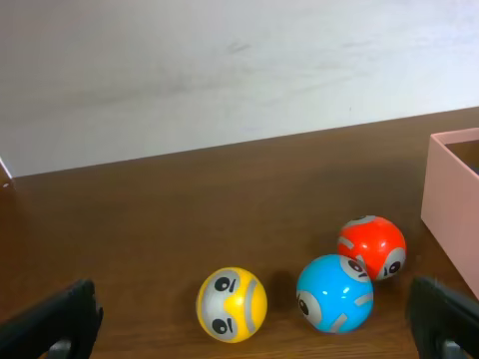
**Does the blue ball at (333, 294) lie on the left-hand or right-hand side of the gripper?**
Right.

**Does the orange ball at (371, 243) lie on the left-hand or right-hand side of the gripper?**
Right.

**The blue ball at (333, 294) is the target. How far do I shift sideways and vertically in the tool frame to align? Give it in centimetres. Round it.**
6 cm to the right and 10 cm down.

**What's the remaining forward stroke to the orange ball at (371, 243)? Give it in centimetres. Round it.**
15 cm.

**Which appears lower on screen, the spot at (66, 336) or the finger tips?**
The spot at (66, 336).

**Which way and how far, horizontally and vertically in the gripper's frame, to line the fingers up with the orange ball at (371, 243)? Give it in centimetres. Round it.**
10 cm to the right and 10 cm down.

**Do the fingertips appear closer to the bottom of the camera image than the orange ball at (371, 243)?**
Yes.

